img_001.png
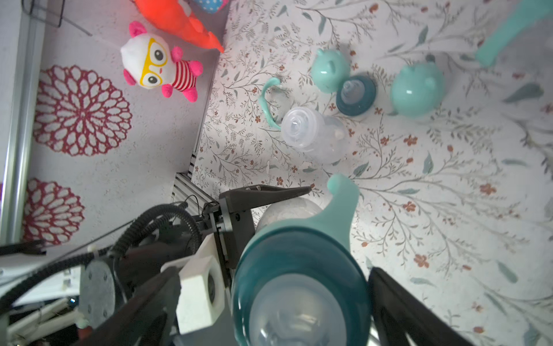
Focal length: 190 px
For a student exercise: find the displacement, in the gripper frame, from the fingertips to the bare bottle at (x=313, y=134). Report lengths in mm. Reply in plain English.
Move 50 mm right, 12 mm up and 186 mm forward.

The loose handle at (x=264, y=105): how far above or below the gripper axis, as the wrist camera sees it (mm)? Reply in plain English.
Shift 19 mm up to line up.

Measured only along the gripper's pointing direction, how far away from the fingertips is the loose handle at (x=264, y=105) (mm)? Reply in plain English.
The loose handle at (x=264, y=105): 355 mm.

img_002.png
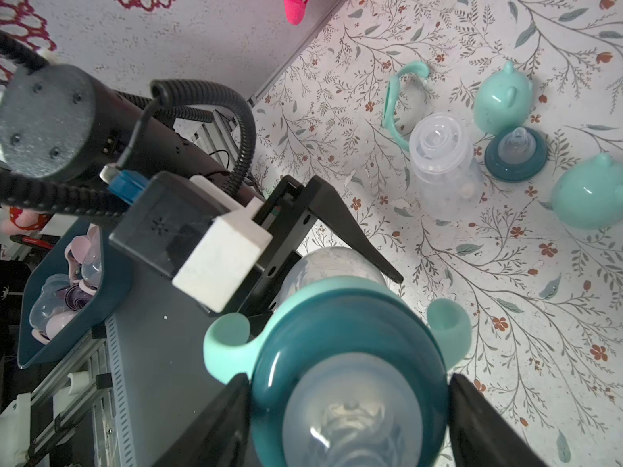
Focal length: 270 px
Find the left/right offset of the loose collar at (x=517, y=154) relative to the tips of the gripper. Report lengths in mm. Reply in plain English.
Roughly 196 mm right for the loose collar at (x=517, y=154).

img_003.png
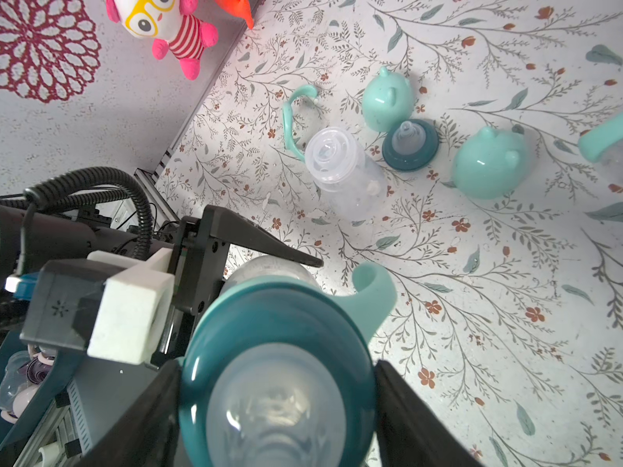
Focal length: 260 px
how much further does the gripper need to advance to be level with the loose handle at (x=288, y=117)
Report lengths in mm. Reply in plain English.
It's 361 mm.

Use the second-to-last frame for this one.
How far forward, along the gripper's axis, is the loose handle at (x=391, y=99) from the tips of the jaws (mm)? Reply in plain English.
About 357 mm.

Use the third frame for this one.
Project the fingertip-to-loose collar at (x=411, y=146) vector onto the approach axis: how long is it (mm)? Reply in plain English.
Around 278 mm to go.

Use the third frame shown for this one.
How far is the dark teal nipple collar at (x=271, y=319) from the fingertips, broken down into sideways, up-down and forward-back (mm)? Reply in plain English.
3 mm left, 29 mm up and 3 mm back to reach the dark teal nipple collar at (x=271, y=319).

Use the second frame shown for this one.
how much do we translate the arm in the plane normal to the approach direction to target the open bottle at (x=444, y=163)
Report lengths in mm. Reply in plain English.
Correction is 83 mm right and 35 mm up.

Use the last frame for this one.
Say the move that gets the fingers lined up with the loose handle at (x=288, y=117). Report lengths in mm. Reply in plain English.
Jog 13 mm right and 52 mm up.

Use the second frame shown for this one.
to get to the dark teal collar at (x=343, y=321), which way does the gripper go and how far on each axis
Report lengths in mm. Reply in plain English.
The move is 2 mm left, 31 mm up and 1 mm back.

